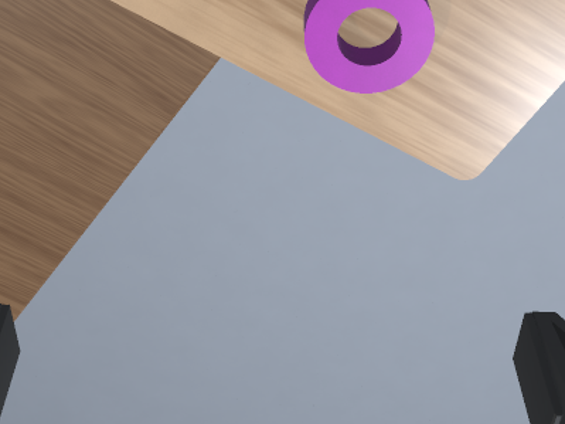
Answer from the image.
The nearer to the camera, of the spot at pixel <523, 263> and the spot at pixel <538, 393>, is the spot at pixel <538, 393>.
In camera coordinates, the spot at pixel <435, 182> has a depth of 1.63 m.
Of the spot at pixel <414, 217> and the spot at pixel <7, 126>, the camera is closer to the spot at pixel <7, 126>.
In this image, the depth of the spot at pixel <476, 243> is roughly 1.73 m.
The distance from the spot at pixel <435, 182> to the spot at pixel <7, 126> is 1.21 m.
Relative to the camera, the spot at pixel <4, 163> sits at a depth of 0.52 m.
